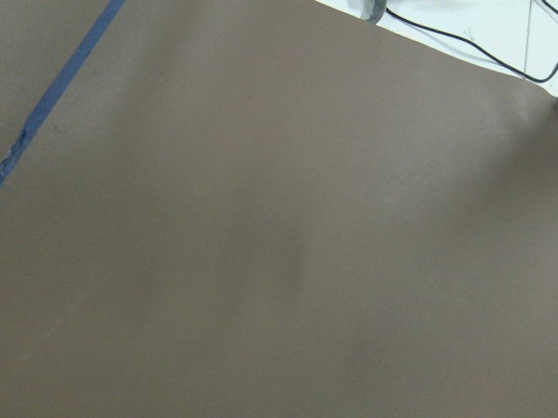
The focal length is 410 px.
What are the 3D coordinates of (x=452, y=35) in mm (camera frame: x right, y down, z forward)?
(218, -222, 508)

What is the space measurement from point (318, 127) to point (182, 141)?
9.8cm

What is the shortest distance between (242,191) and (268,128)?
0.174 ft

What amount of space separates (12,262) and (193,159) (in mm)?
121

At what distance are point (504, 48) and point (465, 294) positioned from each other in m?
0.403

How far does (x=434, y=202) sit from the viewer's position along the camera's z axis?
0.294 meters

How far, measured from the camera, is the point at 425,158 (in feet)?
1.004

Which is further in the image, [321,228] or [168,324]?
[321,228]

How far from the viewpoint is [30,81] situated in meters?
0.270

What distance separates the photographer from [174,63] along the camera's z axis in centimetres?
29.5

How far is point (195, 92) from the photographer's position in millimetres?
290

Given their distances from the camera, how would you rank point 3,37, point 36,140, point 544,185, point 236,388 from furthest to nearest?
point 544,185, point 3,37, point 36,140, point 236,388

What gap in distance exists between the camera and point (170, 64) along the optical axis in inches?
11.58

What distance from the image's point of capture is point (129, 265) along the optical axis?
0.240 meters

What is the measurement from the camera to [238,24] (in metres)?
0.318

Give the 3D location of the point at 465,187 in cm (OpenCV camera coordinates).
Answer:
(13.9, -1.8, 30.3)

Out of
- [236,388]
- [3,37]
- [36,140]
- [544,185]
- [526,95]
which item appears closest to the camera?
[236,388]

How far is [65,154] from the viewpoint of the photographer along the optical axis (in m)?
0.257

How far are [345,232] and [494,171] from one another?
0.446ft

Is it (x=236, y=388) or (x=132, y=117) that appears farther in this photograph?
(x=132, y=117)

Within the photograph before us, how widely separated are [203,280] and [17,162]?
13.6 cm

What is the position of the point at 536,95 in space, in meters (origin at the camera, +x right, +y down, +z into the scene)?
(0.223, -0.101, 0.350)

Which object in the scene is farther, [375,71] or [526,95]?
[526,95]
